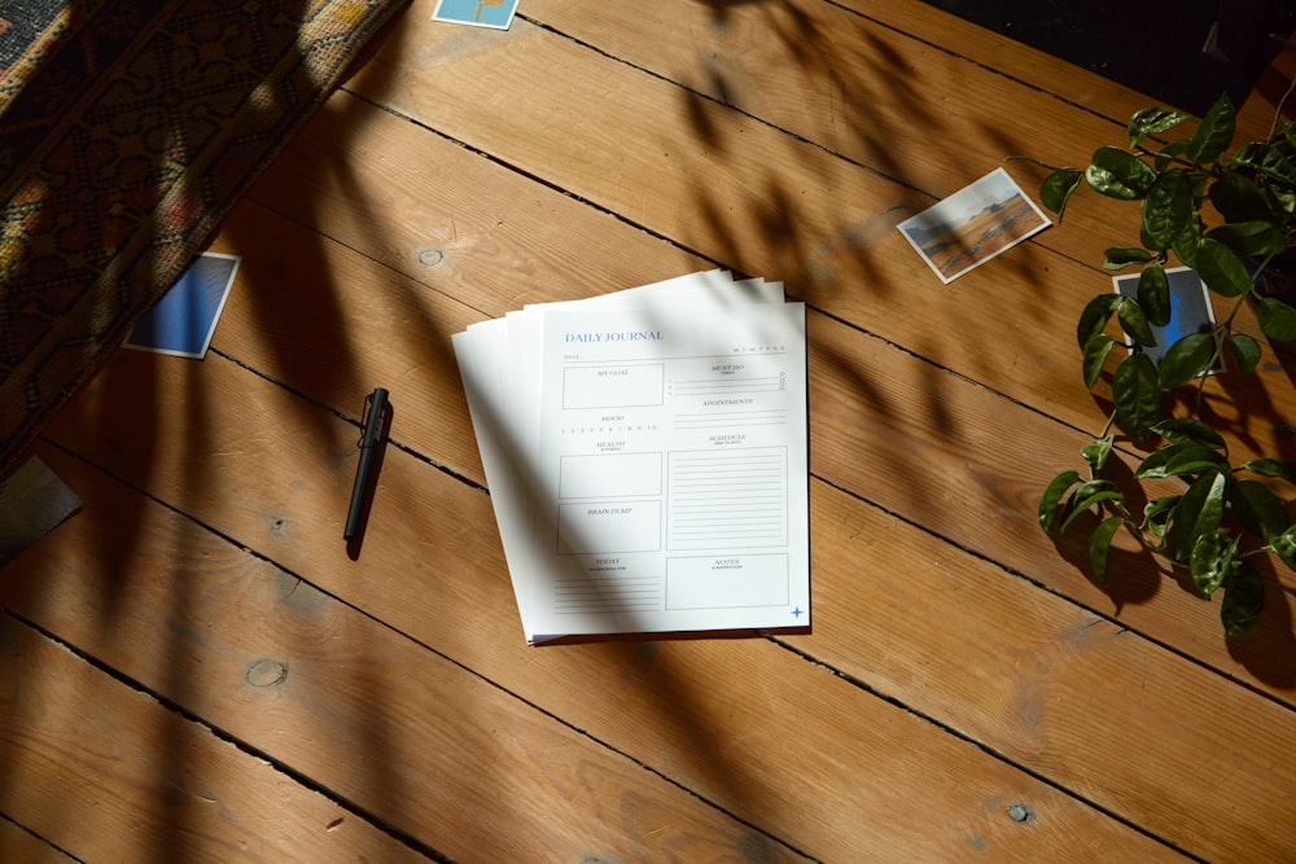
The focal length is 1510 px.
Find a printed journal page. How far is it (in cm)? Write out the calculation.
Position in the image: (671, 470)
Edges: (651, 631), (692, 307)
Size in the image = √((692 − 651)² + (631 − 307)²) = 327 px
Real size ≈ 25.2 cm
Distance from the camera = focal length × real size / size in the image = 1510 × 25.2 / 327 = 116.4 cm
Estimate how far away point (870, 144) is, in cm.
127.8
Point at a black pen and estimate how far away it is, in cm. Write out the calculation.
Position in the image: (366, 460)
Edges: (349, 542), (380, 387)
Size in the image = √((380 − 349)² + (542 − 387)²) = 158 px
Real size ≈ 12.2 cm
Distance from the camera = focal length × real size / size in the image = 1510 × 12.2 / 158 = 116.6 cm
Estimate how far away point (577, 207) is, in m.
1.263
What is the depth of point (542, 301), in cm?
123.3
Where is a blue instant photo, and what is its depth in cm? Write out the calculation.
Position in the image: (187, 310)
Edges: (152, 350), (235, 255)
Size in the image = √((235 − 152)² + (350 − 255)²) = 126 px
Real size ≈ 10.3 cm
Distance from the camera = focal length × real size / size in the image = 1510 × 10.3 / 126 = 123.4 cm
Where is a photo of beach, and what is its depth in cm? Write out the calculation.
Position in the image: (973, 226)
Edges: (915, 249), (1032, 201)
Size in the image = √((1032 − 915)² + (249 − 201)²) = 126 px
Real size ≈ 10.3 cm
Distance from the camera = focal length × real size / size in the image = 1510 × 10.3 / 126 = 123.4 cm
